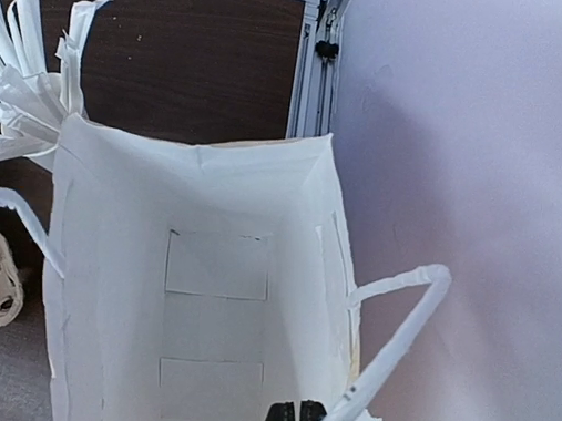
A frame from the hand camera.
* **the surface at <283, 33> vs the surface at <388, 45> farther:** the surface at <283, 33>
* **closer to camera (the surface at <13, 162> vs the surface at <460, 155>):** the surface at <460, 155>
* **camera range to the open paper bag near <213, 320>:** 351 mm
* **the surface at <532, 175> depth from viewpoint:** 141 mm
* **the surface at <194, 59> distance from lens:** 460 mm
